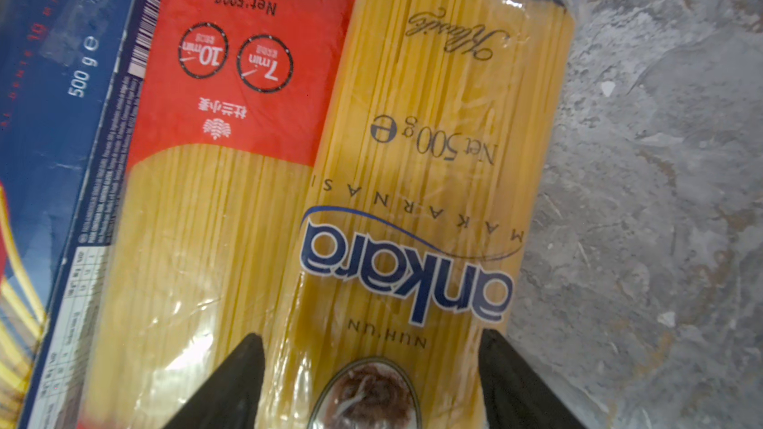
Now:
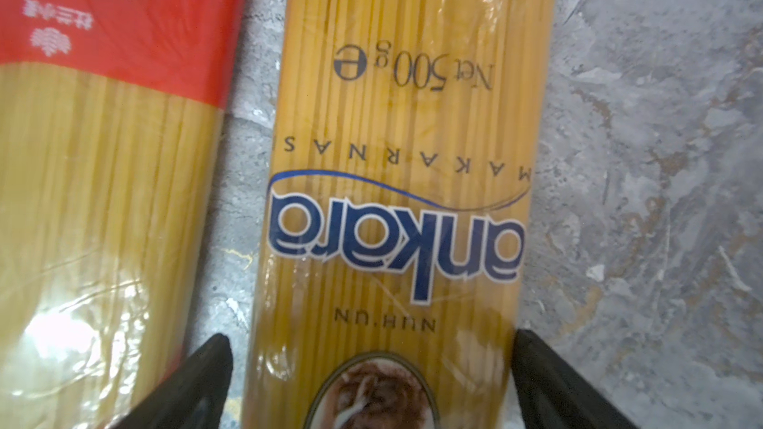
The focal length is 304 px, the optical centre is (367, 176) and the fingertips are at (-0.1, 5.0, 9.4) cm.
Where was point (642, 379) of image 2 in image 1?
[719, 423]
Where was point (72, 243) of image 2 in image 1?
[222, 283]
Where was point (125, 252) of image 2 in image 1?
[255, 290]
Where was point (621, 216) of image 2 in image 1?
[690, 267]
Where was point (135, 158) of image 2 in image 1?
[267, 214]
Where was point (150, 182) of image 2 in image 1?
[276, 232]
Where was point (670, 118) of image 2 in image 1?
[735, 178]
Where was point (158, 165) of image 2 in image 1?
[281, 219]
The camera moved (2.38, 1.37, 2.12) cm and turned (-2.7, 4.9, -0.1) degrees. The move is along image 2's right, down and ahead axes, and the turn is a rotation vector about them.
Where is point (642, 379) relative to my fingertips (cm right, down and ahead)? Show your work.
Same point in image 1: (719, 423)
Lens distortion: small
Corrected for the turn = (719, 423) rotated by (2.7, -4.9, 0.1) degrees = (653, 381)
Disparity in x = 653 - 642 = 11 px
Pixels from centre = 653 - 367 = 286 px
Depth = (focal length · move right - pixels from centre · move ahead) / disparity = (304 · 2.38 - 286 · 2.12) / 11 = (723.52 - 606.32) / 11 = 117.2 / 11 = 10.7 cm
Right of the camera ≈ 9.8 cm
Down from the camera ≈ 6.7 cm
From the fingertips = (right, down, depth) - fingertips = (9.8, 6.7, 10.7) - (-0.1, 5.0, 9.4) = (9.9, 1.7, 1.3) cm
Is that point where the fingertips would close? no
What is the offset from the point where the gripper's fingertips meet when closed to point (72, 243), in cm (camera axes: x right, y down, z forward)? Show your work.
Same point in image 1: (222, 283)
Lens distortion: small
Corrected for the turn = (222, 283) rotated by (2.7, -4.9, 0.1) degrees = (191, 271)
Disparity in x = 191 - 72 = 119 px
Pixels from centre = 191 - 367 = -176 px
Depth = (focal length · move right - pixels from centre · move ahead) / disparity = (304 · 2.38 - (-176) · 2.12) / 119 = (723.52 - (-373.12)) / 119 = 1096.64 / 119 = 9.2 cm
Right of the camera = (x - centre x) · depth / focal length = (72 - 367) · 9.2 / 304 = -8.9 cm
Down from the camera = (y - centre y) · depth / focal length = (243 - 176) · 9.2 / 304 = 2.0 cm
From the fingertips = (right, down, depth) - fingertips = (-8.9, 2.0, 9.2) - (-0.1, 5.0, 9.4) = (-8.8, -3.0, -0.2) cm
Is that point where the fingertips would close? no
